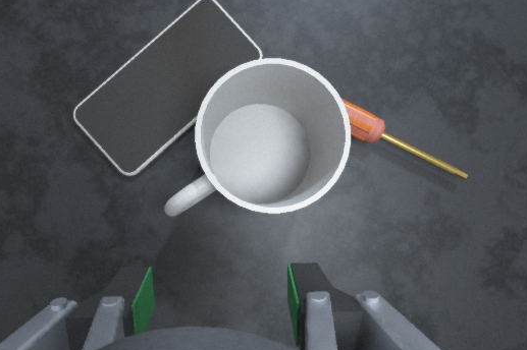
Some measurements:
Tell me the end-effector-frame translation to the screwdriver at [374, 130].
0.110 metres right; 0.027 metres up; 0.186 metres forward.
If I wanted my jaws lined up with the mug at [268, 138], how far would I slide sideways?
0.029 metres right.
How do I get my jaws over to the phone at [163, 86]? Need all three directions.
0.055 metres left; 0.059 metres up; 0.205 metres forward.
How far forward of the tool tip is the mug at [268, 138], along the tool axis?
Approximately 0.199 metres.
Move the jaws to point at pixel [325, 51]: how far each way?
0.077 metres right; 0.087 metres up.
